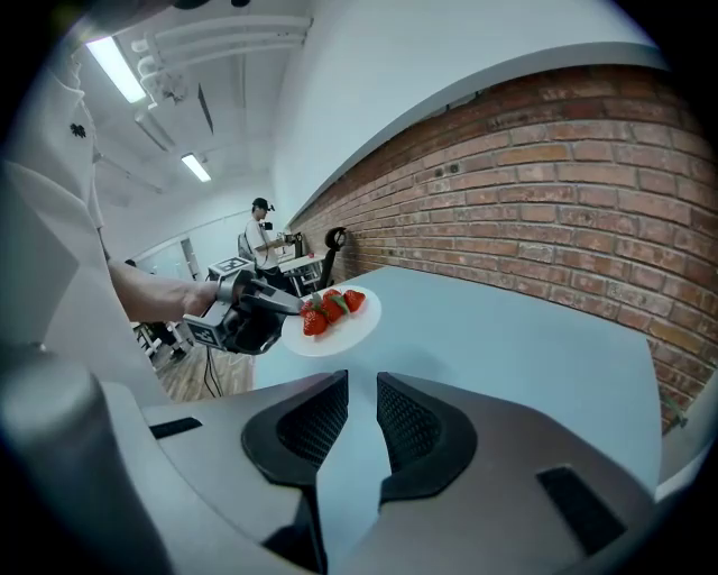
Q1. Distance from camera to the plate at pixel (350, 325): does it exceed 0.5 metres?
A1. no

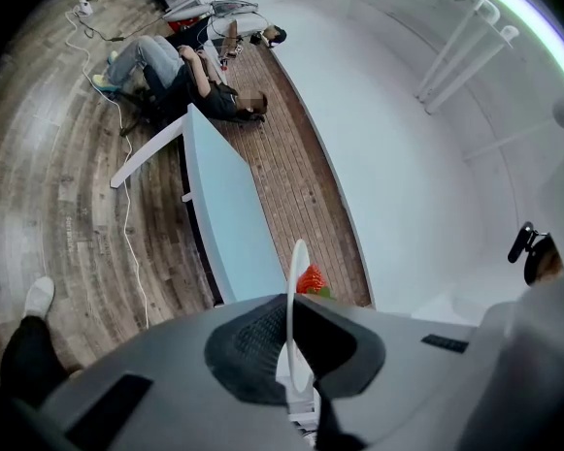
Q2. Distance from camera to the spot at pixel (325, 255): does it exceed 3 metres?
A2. no

